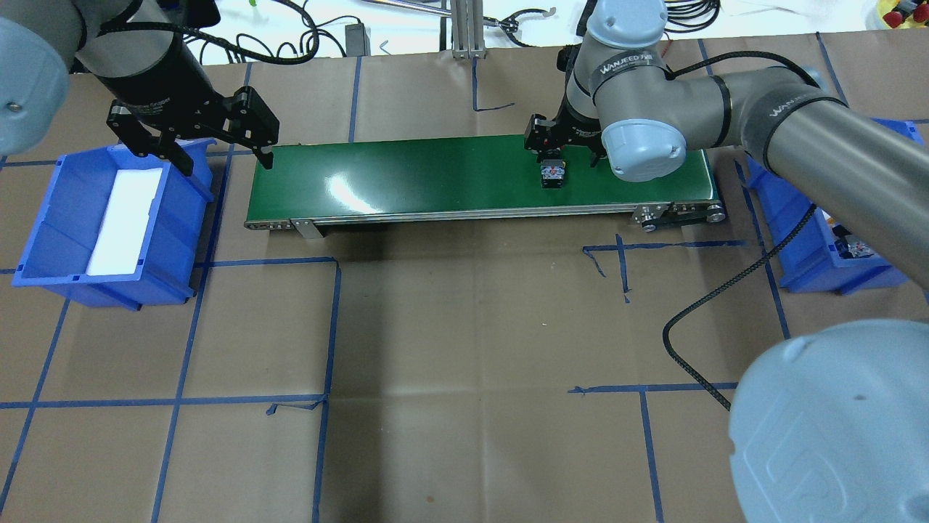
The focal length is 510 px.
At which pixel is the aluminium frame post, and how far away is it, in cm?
(467, 16), 97.5 cm
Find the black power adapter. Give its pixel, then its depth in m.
(357, 38), 1.212 m
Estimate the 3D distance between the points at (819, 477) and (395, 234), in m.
0.763
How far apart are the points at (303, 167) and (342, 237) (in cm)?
14.0
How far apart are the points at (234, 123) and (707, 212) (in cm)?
71.0
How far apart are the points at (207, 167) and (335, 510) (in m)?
0.653
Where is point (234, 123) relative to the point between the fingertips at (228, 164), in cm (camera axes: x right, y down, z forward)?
3.2, -3.1, -5.8
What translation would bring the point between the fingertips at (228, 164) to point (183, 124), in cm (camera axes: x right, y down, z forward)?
-0.5, -2.3, -8.2
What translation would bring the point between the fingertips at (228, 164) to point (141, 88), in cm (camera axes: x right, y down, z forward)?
0.3, -3.2, -15.9
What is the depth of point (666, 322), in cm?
81.3
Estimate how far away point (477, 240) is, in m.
0.897
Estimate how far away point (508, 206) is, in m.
0.844
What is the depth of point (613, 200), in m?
0.837
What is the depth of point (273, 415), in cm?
79.1
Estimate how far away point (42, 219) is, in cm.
80.7
